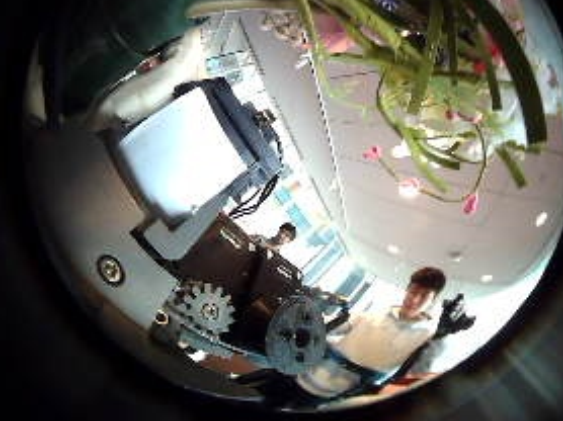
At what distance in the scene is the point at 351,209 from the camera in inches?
117.48

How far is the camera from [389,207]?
201.9 centimetres

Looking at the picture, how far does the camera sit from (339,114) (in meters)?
1.566

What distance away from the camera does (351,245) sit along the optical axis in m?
4.384

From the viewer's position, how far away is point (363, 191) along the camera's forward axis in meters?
2.275

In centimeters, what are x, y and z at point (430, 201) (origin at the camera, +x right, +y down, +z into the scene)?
(163.8, 11.4, 133.7)

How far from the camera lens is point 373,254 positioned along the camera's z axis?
3.580 meters

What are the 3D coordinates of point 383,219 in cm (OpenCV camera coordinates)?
(162.7, 29.4, 233.8)

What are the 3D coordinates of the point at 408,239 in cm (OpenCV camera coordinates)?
(194.7, 70.9, 215.4)

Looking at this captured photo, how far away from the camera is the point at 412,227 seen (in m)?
1.889

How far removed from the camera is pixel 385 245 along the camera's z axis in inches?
112.10

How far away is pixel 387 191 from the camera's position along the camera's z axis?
183.6 cm
